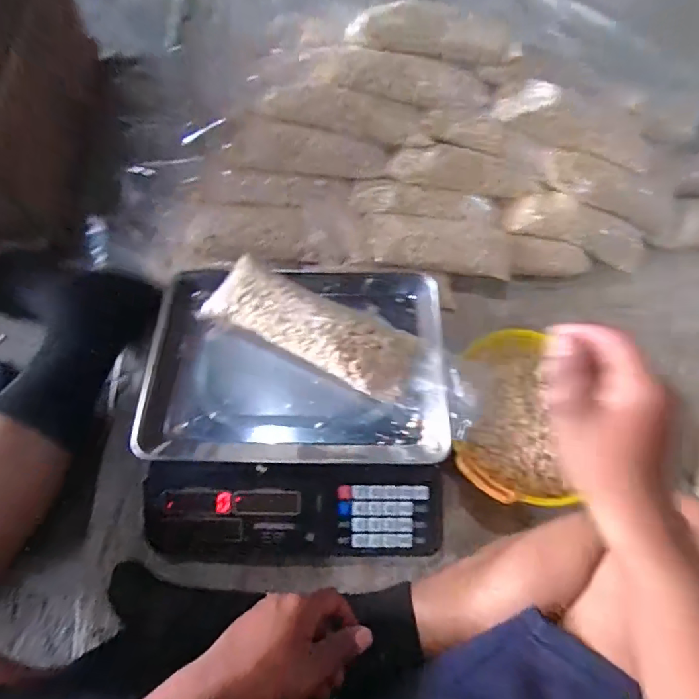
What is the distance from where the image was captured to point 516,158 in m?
0.71

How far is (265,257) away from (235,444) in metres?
0.26

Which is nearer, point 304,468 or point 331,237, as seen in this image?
point 304,468

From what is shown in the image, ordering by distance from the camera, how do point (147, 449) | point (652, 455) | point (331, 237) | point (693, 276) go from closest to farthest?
point (652, 455) → point (147, 449) → point (331, 237) → point (693, 276)

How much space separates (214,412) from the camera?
53.6cm

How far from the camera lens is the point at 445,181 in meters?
0.70

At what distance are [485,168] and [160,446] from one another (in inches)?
23.07

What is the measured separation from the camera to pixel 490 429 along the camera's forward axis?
0.55m

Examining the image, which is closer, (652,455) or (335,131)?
(652,455)

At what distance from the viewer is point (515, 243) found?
2.380 ft

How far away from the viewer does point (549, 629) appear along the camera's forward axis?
1.283 feet

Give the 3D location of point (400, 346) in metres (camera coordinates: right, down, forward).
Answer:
(0.058, -0.003, 0.542)

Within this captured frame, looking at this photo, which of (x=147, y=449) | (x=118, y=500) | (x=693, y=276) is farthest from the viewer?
(x=693, y=276)

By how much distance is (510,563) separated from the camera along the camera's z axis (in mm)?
455

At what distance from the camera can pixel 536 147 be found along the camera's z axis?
0.70 meters

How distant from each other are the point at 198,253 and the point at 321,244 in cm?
17.3

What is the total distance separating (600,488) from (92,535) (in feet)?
1.73

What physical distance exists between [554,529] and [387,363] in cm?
23.3

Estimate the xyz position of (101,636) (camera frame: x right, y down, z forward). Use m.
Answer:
(-0.259, 0.300, 0.495)

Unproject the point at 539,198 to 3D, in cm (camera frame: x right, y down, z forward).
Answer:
(29.1, -23.1, 72.5)

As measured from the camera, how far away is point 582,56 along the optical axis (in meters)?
1.12

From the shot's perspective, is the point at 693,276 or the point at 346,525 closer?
the point at 346,525

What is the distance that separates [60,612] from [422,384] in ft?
1.61
